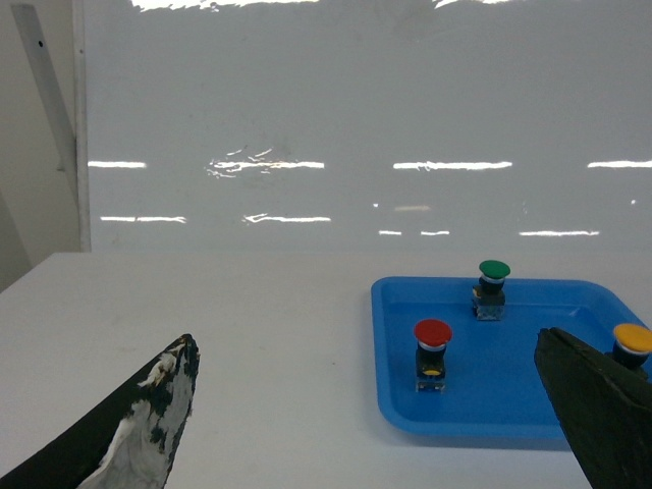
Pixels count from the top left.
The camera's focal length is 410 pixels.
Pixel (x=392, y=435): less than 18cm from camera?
No

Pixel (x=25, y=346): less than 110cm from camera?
Yes

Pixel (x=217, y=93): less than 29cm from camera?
No

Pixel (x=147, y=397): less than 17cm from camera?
Yes

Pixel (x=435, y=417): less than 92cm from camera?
Yes

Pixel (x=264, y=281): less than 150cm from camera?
Yes

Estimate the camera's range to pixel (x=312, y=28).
69.1cm

